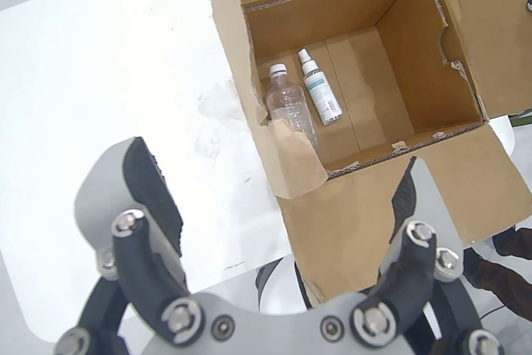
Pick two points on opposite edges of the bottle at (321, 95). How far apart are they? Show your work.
Real size: about 13.9 cm
Edges: (300, 50), (334, 121)
Size in pixels = sqrt((334 - 300)^2 + (121 - 50)^2) = 79 px
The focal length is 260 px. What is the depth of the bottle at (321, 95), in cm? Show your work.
Distance = focal length * real size / size in pixels = 260 * 13.9 / 79 = 45.7 cm
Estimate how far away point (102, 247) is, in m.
0.08
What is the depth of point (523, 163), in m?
1.24
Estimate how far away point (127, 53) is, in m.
0.45
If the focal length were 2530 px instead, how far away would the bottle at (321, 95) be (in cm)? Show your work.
Distance = focal length * real size / size in pixels = 2530 * 13.9 / 79 = 445.2 cm
